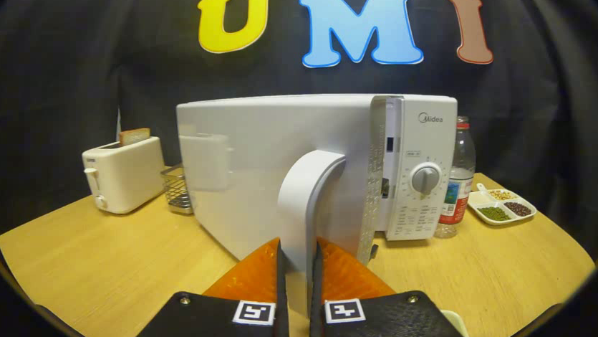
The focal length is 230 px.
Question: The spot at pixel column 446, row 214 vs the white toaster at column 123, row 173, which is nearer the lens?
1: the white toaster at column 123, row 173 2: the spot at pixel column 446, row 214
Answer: 2

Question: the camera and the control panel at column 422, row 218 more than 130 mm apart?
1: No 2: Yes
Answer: 2

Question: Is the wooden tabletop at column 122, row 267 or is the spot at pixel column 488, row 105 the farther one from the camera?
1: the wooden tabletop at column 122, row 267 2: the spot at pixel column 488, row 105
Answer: 2

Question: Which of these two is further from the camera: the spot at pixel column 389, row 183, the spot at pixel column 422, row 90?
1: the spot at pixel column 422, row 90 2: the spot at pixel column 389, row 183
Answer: 1

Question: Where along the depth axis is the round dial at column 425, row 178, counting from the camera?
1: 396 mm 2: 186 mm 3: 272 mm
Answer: 3

